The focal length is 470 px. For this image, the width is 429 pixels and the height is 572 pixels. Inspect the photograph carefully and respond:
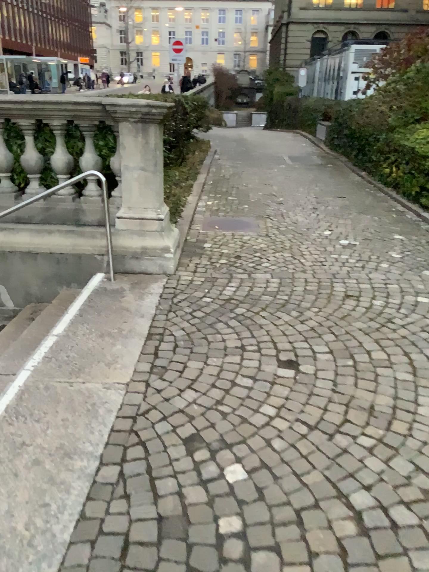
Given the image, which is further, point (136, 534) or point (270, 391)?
point (270, 391)

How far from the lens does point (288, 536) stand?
1.74 m

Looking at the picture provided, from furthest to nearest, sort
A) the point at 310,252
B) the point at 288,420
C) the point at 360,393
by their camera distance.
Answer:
the point at 310,252 > the point at 360,393 > the point at 288,420

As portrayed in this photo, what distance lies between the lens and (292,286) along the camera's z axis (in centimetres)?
401

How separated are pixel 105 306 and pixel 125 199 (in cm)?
107

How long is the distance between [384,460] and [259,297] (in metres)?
1.88

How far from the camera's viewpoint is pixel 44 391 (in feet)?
8.38

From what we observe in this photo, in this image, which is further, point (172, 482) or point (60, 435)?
point (60, 435)

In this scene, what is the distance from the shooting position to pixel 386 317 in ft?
11.3

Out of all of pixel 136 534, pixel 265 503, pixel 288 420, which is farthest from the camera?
pixel 288 420

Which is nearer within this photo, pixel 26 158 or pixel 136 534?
pixel 136 534

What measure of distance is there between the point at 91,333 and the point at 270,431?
1470 millimetres

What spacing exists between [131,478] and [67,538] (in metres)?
0.35

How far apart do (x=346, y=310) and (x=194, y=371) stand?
4.58ft

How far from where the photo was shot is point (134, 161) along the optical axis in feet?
13.3

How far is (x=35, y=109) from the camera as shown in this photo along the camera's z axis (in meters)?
4.07

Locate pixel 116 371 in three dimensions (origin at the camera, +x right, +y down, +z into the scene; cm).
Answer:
(-57, 53, 274)

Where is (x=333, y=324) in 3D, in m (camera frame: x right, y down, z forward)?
(0.85, 0.31, 3.36)

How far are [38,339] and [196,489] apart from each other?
74.2 inches

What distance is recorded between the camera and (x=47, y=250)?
4.20m

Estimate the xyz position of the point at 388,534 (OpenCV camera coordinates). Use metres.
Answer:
(0.64, 0.93, 1.73)

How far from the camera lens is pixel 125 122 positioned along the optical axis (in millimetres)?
3930

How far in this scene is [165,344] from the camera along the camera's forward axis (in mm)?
3059
